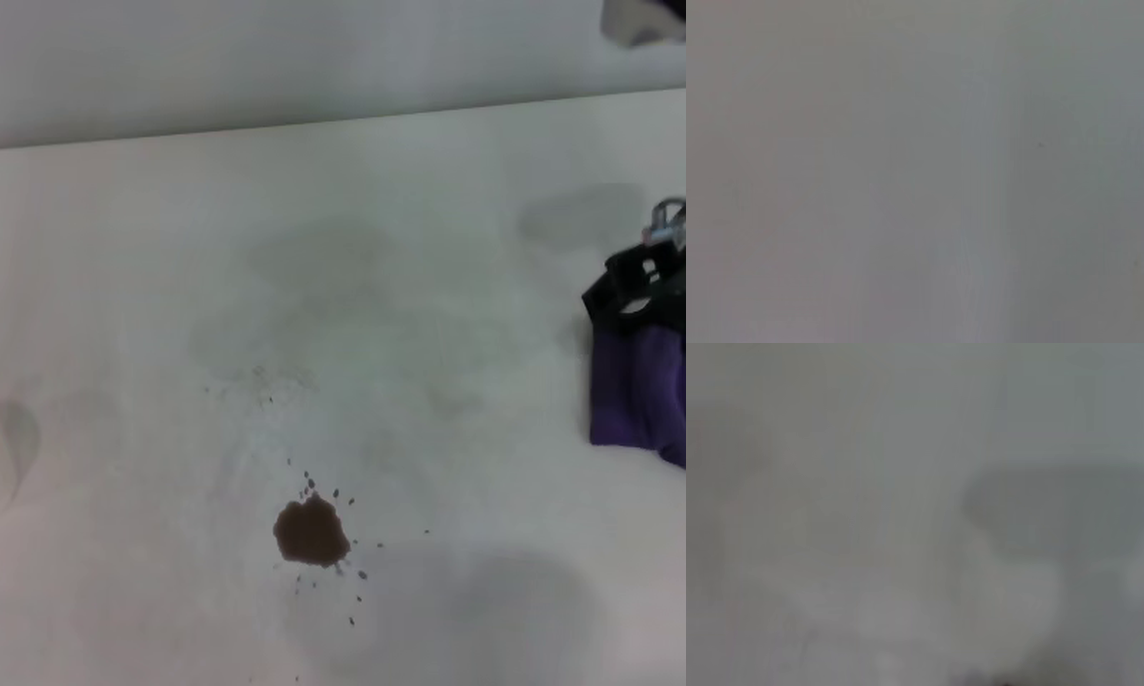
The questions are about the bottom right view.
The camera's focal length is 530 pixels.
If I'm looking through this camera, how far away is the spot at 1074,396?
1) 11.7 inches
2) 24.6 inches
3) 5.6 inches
1
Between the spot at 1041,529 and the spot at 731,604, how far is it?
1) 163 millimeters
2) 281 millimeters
1
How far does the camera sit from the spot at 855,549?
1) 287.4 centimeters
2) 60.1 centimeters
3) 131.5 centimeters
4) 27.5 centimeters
4
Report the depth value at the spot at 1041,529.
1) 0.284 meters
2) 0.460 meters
1
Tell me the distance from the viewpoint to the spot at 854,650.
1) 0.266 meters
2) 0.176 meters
1
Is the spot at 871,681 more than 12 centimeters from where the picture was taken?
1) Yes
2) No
1
